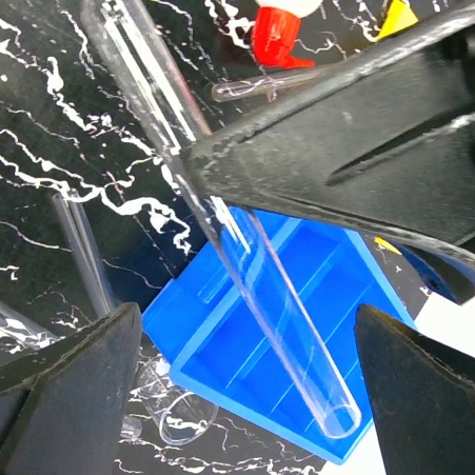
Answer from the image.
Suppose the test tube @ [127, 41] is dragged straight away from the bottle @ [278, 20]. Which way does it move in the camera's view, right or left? Left.
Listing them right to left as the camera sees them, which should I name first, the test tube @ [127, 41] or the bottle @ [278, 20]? The bottle.
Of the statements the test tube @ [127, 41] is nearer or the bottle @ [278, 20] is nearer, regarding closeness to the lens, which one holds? The test tube is nearer.
